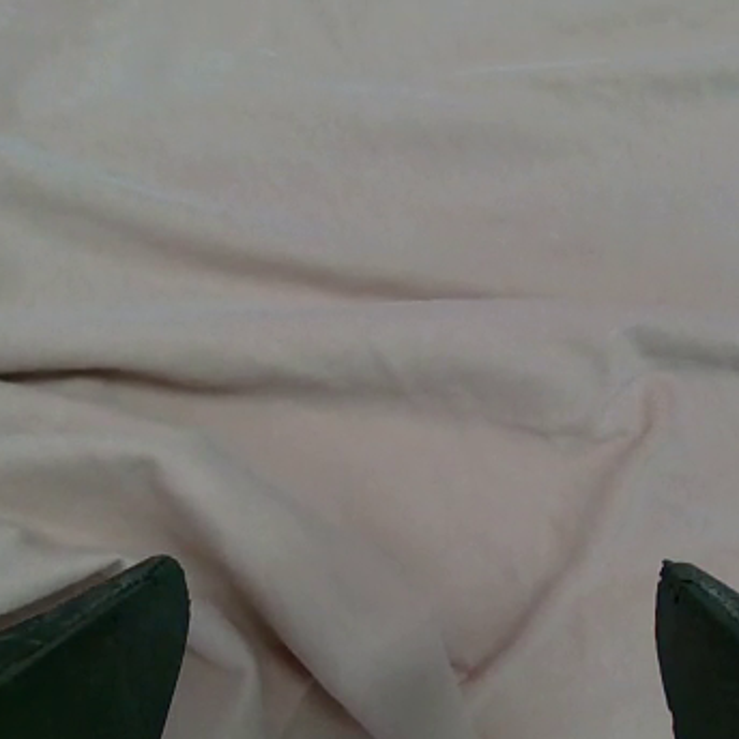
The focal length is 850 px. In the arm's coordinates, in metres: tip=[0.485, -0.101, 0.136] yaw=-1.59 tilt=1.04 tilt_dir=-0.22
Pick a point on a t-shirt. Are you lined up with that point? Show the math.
T-shirt: pixel (465, 284)
Going straight down, the gripper lands at: (318, 582)
Error right in the image: about 0.048 m
Error up in the image: about 0.100 m
Image right, in the arm's axes = (cos(yaw), sin(yaw)) = (cos(-1.59), sin(-1.59)) = (-0.019, -1.000)
Image up, in the arm's axes = (-sin(yaw), cos(yaw)) = (1.000, -0.019)
Move = error right * image right + error up * image up = 0.048 * (-0.019, -1.000) + 0.100 * (1.000, -0.019) = (0.099, -0.050) m
Target = tip + move = (0.485, -0.101) + (0.099, -0.050) = (0.584, -0.151) m
Length of the move = sqrt(0.099^2 + (-0.050)^2) = 0.111 m
Lined up (within 0.02 m)? 0.111 >= 0.02, so no
